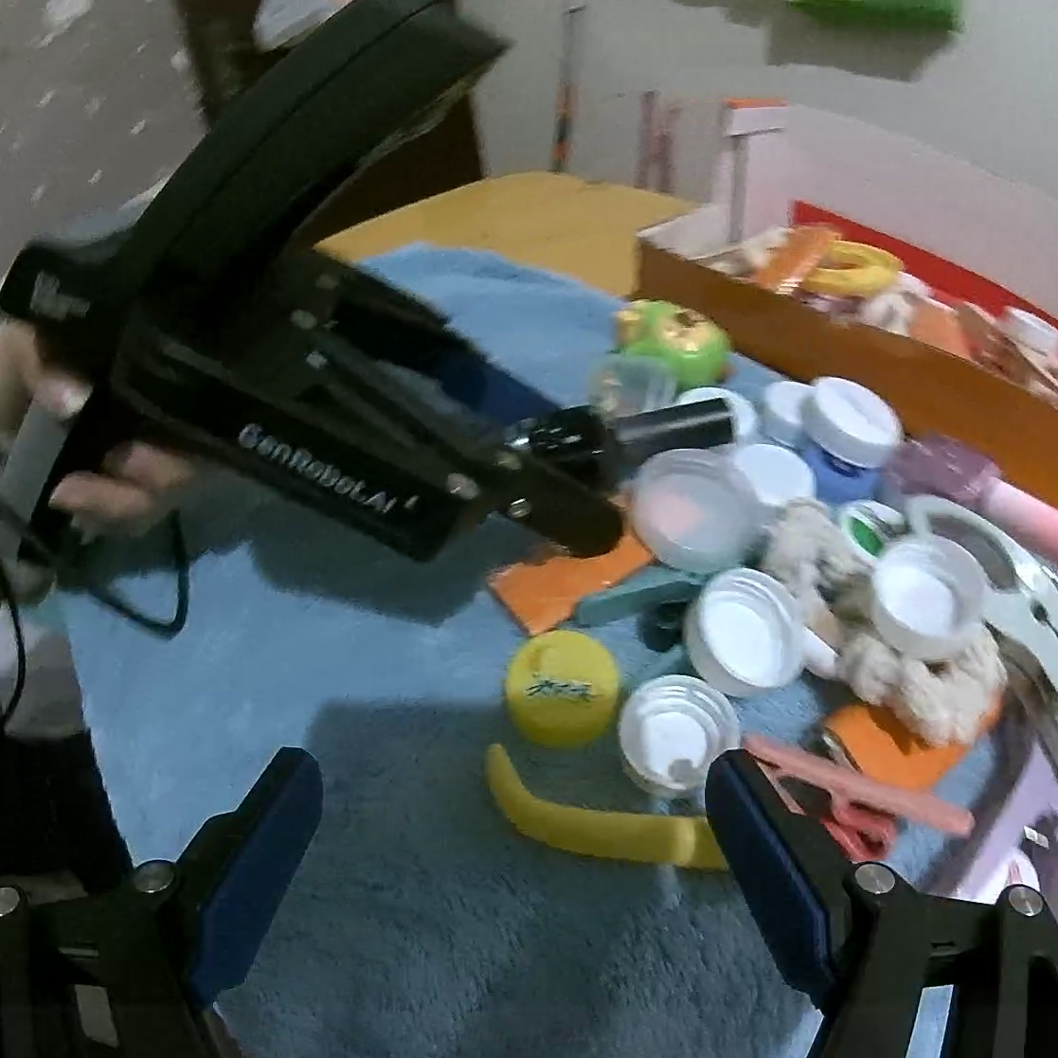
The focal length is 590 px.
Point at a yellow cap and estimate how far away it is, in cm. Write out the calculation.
Location: (561, 678)
Edges: (562, 630), (562, 747)
Apparent size = 747 - 630 = 117 px
Actual size ≈ 3.0 cm
Depth = focal length * actual size / apparent size = 590 * 3.0 / 117 = 15.1 cm
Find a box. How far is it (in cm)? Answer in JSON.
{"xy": [897, 178], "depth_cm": 24.6}
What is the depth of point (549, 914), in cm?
12.1
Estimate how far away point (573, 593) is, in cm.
16.5
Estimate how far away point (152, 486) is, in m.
0.15
